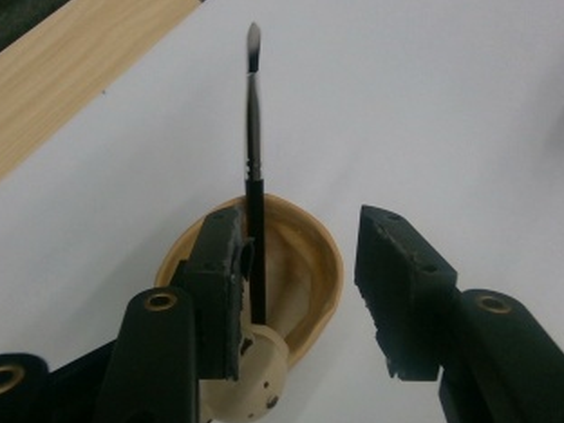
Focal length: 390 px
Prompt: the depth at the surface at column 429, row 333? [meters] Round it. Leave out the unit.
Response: 0.08

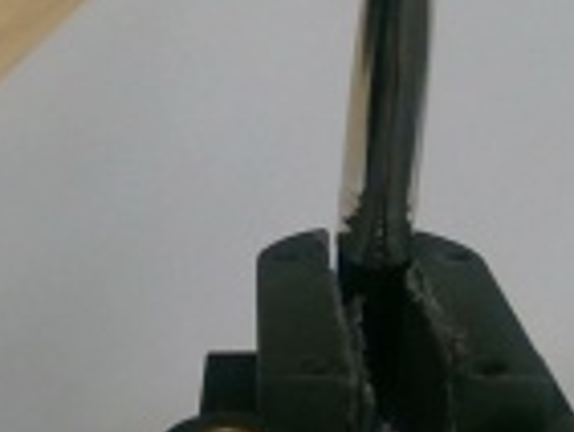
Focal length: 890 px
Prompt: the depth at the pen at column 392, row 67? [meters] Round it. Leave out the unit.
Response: 0.09

